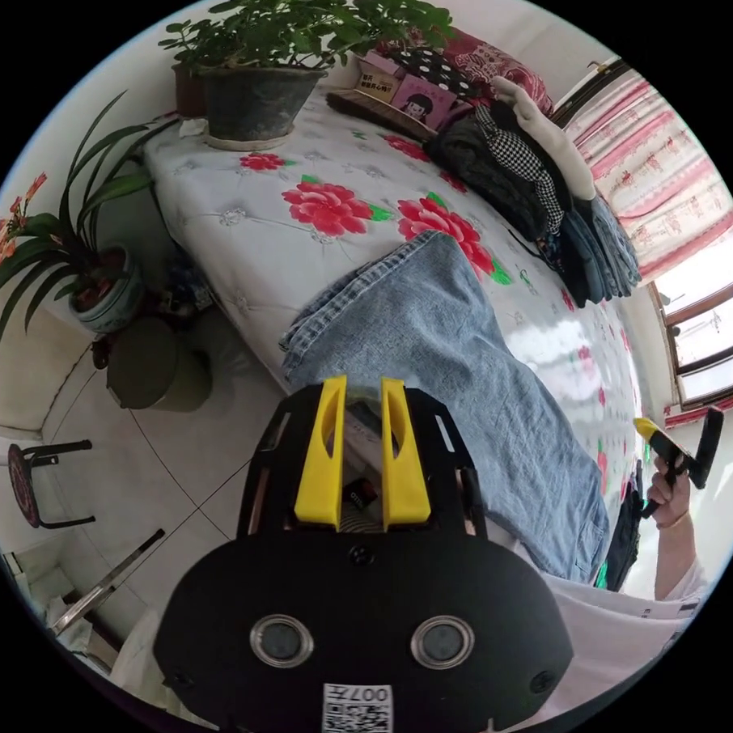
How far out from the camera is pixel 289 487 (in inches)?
2.55

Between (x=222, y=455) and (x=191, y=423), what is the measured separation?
211 mm

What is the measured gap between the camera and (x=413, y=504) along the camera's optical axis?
0.061m

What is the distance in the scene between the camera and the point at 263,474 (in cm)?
6.8

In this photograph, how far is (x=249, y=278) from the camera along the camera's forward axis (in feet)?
0.775

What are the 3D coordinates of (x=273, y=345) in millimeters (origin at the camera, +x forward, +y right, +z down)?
(251, -108, -26)

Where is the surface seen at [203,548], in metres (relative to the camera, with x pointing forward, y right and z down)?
(0.673, -0.771, 0.838)

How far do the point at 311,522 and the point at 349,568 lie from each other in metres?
0.021

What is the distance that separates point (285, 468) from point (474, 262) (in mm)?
452

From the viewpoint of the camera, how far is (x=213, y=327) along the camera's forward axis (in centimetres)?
101.1

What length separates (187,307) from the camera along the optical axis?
809 millimetres

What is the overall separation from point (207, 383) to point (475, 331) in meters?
1.055

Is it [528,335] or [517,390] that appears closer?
[517,390]

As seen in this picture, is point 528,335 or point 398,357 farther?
point 528,335

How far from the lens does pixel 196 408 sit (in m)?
0.873

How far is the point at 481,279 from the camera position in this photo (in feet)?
1.223

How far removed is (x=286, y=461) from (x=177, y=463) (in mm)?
1174

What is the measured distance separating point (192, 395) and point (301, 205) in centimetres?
84.2

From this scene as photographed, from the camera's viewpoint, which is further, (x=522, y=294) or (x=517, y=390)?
(x=522, y=294)

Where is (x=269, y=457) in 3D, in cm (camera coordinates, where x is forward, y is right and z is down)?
(7.4, -3.6, 3.3)

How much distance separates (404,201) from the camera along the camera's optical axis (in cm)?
36.7

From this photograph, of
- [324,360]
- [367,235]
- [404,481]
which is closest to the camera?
[404,481]

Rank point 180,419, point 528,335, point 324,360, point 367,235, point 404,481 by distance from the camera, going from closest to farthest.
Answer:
1. point 404,481
2. point 324,360
3. point 367,235
4. point 528,335
5. point 180,419
